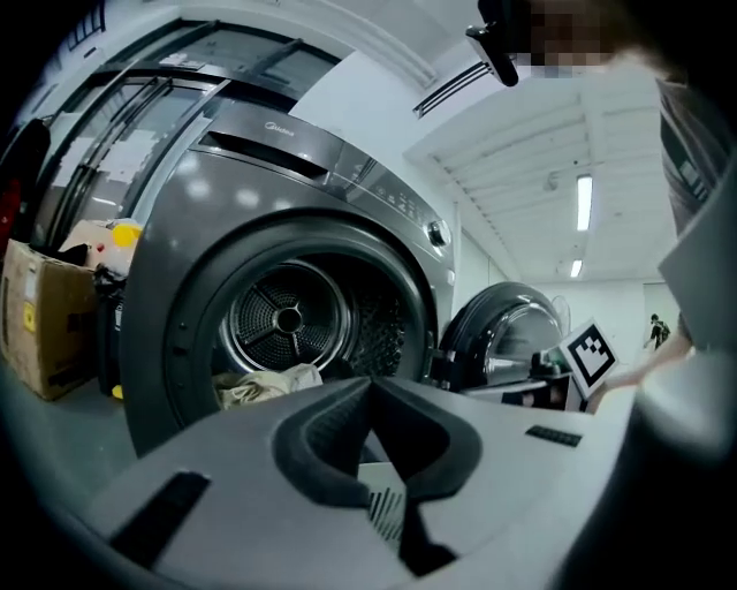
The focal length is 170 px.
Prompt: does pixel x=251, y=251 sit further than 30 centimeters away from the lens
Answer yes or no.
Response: No.

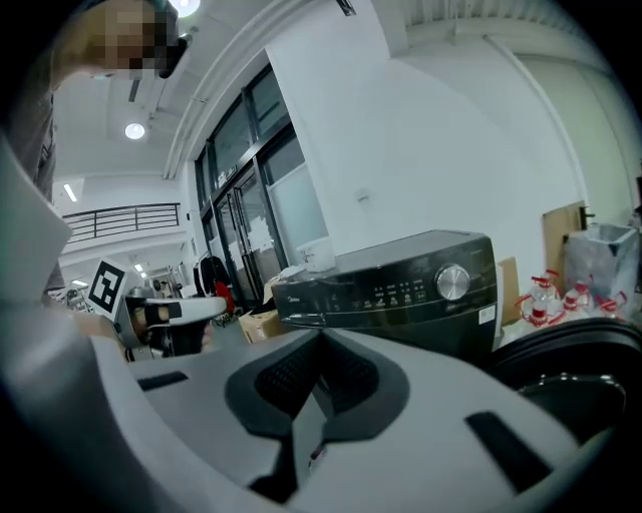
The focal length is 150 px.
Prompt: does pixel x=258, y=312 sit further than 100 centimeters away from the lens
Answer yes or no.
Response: Yes.

